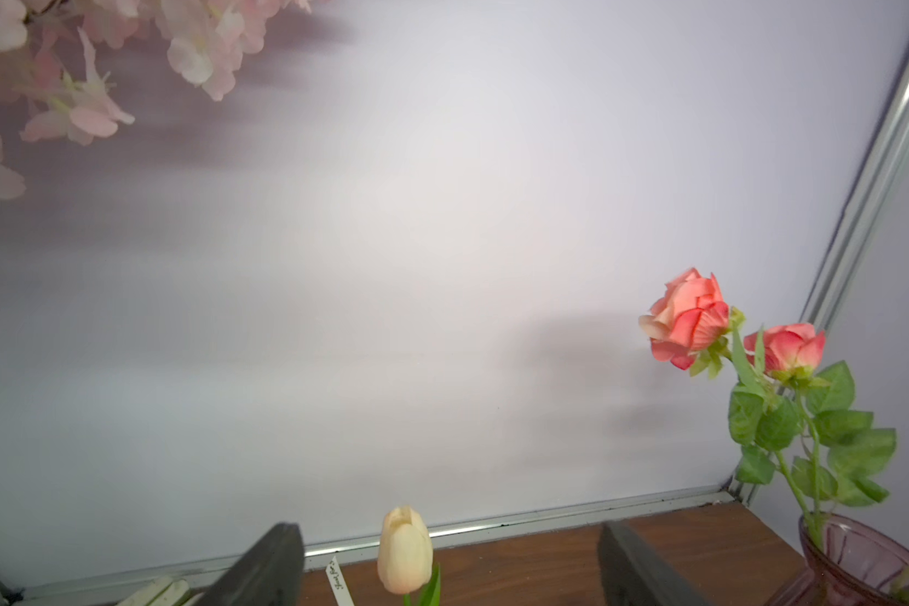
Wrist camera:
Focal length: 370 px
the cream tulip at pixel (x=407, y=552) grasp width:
0.032 m
